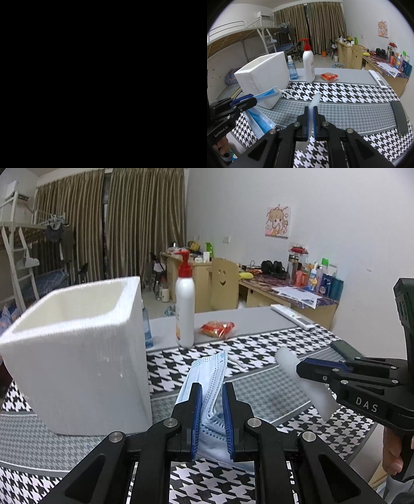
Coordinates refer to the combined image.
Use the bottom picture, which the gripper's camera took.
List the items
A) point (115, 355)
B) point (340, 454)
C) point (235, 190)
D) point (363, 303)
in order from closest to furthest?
point (115, 355), point (340, 454), point (363, 303), point (235, 190)

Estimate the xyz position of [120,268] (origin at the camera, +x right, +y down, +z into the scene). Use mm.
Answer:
(-1756, -1381, 3183)

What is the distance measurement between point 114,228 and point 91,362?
377.7 cm

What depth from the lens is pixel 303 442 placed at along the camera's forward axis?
60mm

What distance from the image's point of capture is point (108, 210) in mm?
2472

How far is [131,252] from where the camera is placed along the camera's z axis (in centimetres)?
312.3

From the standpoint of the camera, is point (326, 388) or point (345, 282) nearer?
point (326, 388)

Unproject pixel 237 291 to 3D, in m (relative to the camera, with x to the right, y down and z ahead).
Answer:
(0.195, -0.287, 1.127)

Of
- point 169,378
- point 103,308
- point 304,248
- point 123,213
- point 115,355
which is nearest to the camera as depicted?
point 115,355

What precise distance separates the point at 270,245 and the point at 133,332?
5.620 feet

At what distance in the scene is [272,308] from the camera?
2.087 feet

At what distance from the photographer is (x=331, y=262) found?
0.971m

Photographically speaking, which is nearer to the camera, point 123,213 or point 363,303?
point 363,303

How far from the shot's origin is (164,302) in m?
2.779

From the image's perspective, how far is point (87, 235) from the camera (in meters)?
2.524

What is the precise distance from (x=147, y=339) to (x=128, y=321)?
25.6 cm

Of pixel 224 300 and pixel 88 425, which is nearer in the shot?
pixel 88 425

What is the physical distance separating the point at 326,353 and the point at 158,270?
302.1 cm

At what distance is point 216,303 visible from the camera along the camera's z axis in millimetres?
1421

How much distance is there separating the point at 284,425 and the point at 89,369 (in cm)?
26.1

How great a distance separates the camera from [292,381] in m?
0.308

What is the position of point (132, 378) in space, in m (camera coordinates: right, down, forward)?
(-0.071, 0.040, 0.157)

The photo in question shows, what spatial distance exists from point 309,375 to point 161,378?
0.775ft
